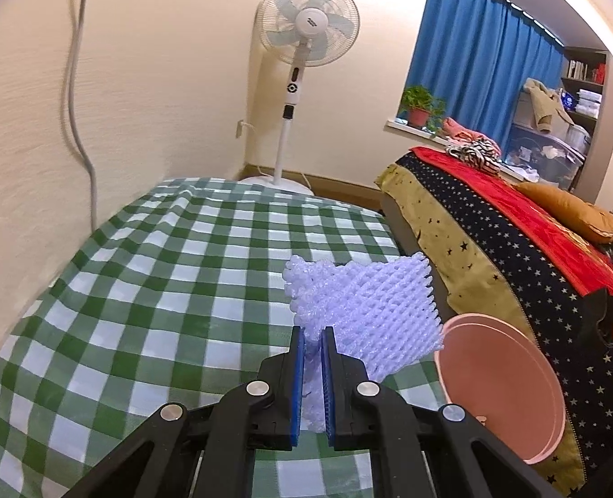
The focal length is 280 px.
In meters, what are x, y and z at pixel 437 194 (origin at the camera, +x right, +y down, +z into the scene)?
(0.393, -0.169, 0.762)

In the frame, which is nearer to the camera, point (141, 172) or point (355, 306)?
point (355, 306)

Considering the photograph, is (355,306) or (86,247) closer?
(355,306)

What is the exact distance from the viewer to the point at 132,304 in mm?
248

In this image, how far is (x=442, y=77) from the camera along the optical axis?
1742 mm

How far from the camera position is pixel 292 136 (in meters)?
1.46

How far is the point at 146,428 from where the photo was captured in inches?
2.04

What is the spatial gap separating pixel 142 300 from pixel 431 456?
0.29m

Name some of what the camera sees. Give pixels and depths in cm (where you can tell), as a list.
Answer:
- checked table [155,286]: 28.1 cm
- white foam net [372,309]
- fan [308,25]

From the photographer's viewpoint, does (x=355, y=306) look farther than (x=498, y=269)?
No

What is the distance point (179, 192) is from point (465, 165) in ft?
2.88

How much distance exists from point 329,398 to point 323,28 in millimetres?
1246

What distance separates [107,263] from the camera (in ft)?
0.91

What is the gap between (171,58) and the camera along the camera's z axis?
411 mm

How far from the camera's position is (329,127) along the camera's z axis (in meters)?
1.44

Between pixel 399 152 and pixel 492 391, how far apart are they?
1446mm

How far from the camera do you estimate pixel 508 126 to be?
72.79 inches

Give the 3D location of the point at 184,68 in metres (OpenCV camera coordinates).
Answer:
(-0.274, -0.410, 0.487)
